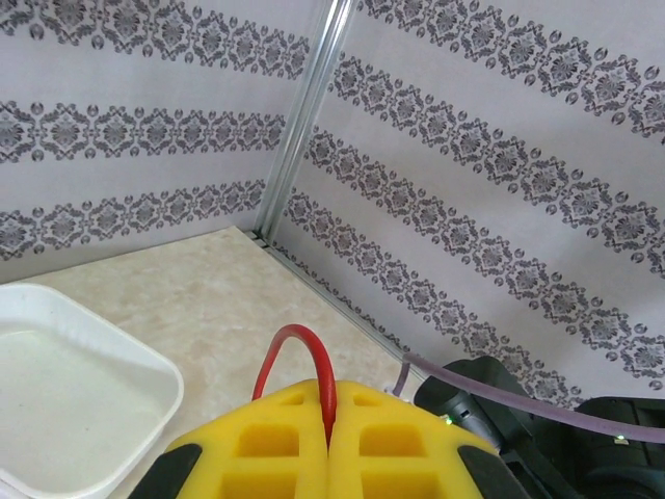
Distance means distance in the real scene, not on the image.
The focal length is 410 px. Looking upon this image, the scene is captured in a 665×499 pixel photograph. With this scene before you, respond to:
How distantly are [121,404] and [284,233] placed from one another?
0.502 m

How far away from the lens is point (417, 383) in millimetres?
648

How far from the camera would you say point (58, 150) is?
48.2 cm

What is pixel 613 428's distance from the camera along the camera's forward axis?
0.244 metres

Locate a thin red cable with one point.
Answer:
[302, 337]

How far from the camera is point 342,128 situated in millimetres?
736

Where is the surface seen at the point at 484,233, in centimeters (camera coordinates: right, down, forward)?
(24.7, -3.0, 63.2)

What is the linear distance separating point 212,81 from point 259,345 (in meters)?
0.390

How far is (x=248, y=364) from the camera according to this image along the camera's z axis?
1.825ft

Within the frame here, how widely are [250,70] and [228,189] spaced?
0.707ft

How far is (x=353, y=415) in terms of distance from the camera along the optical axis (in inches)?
2.92

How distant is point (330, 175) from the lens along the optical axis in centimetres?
77.4

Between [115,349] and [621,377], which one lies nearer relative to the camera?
[115,349]

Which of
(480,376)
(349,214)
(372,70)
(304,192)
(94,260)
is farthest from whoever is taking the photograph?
(304,192)

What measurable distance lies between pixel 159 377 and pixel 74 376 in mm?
99

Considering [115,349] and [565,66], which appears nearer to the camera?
[115,349]

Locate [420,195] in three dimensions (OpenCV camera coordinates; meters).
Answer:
(0.157, -0.095, 0.680)

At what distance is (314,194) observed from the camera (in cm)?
80.9
